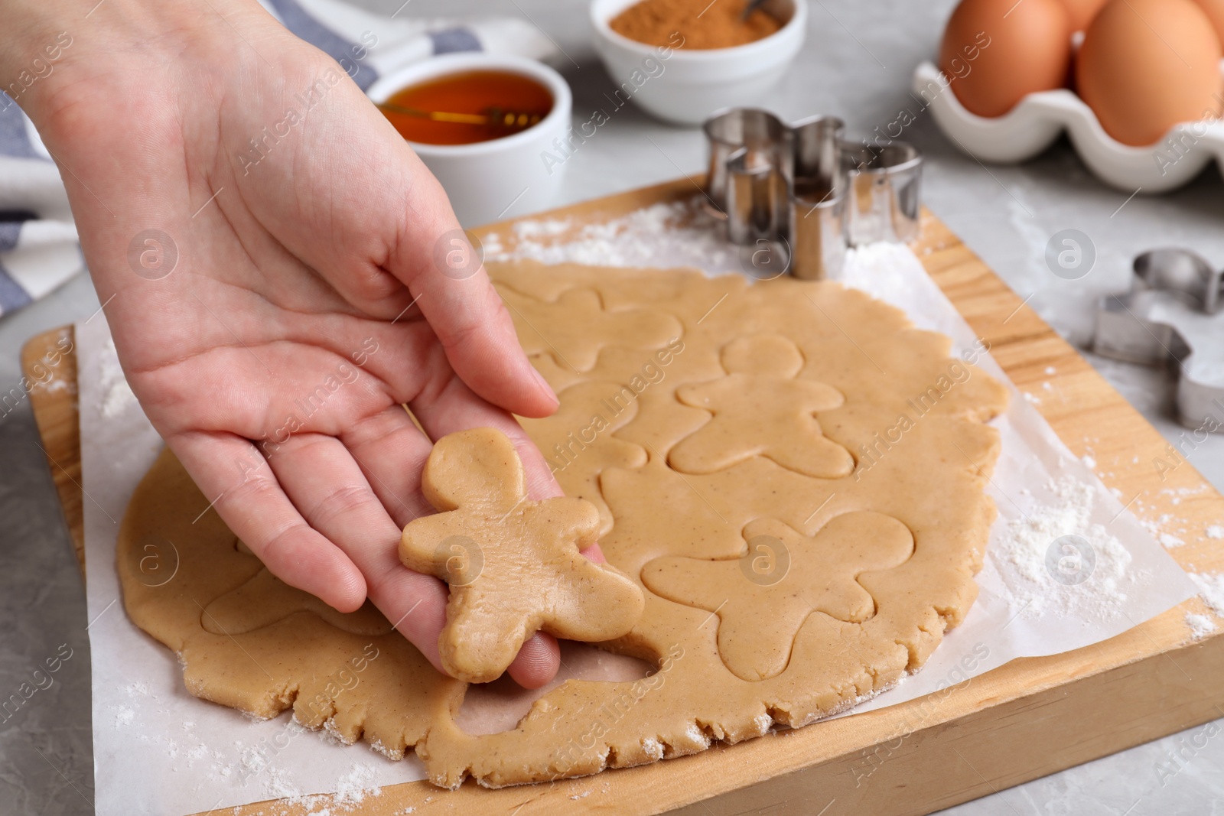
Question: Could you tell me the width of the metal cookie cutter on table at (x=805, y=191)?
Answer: Something like 7.4 centimetres.

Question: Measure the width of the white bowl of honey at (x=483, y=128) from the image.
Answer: The white bowl of honey at (x=483, y=128): about 7.5 centimetres.

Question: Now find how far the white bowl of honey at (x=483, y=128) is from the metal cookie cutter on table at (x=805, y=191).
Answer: 12.5 centimetres

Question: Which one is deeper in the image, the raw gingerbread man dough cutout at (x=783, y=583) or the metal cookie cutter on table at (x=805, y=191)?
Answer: That would be the metal cookie cutter on table.

